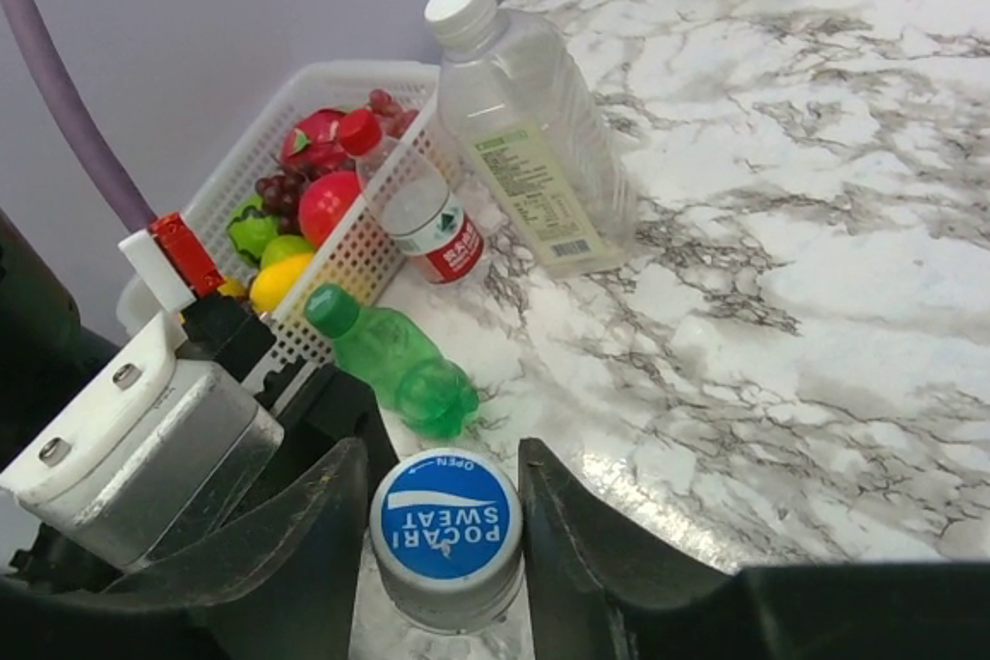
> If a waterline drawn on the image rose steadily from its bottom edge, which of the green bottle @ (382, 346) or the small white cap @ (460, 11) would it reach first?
the green bottle
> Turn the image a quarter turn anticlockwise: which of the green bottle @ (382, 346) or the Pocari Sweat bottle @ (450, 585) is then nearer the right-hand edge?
the Pocari Sweat bottle
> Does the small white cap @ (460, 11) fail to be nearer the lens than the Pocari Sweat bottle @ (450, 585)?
yes
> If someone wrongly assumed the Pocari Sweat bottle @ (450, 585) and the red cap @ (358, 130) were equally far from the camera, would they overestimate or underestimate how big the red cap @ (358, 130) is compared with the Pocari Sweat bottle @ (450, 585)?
underestimate
